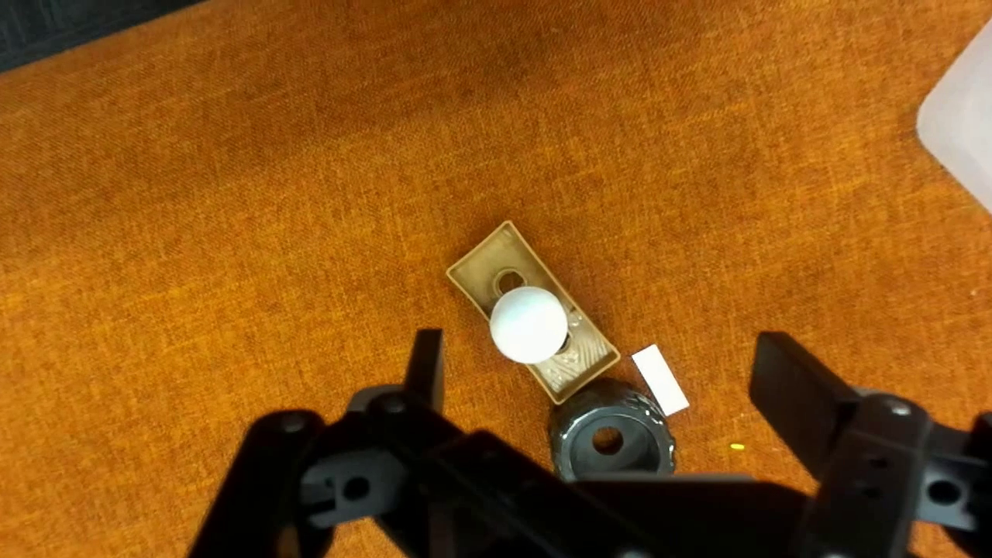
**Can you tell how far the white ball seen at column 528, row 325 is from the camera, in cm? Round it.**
The white ball seen at column 528, row 325 sits about 26cm away.

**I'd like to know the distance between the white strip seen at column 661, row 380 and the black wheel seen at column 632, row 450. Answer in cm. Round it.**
Approximately 4cm.

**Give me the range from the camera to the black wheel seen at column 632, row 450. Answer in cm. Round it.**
Depth: 29cm.

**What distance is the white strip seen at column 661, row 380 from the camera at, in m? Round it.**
Approximately 0.30m.

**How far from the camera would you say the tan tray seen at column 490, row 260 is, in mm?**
It's about 289mm away.

